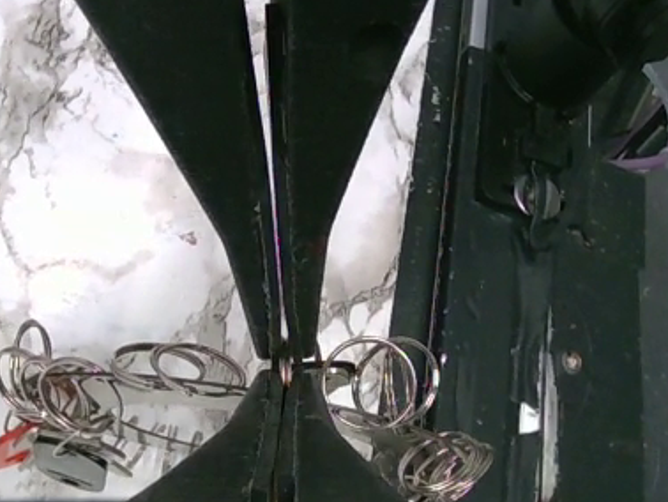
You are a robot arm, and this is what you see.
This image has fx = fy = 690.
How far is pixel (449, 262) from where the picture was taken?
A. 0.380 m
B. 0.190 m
A
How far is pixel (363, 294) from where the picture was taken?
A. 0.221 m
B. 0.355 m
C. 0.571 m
B
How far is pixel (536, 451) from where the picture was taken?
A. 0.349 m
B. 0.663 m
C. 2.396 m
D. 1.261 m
A
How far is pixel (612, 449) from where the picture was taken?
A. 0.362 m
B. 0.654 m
A
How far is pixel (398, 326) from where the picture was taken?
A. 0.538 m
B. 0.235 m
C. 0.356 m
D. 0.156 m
C
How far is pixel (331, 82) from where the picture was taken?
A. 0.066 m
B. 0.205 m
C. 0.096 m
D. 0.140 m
C
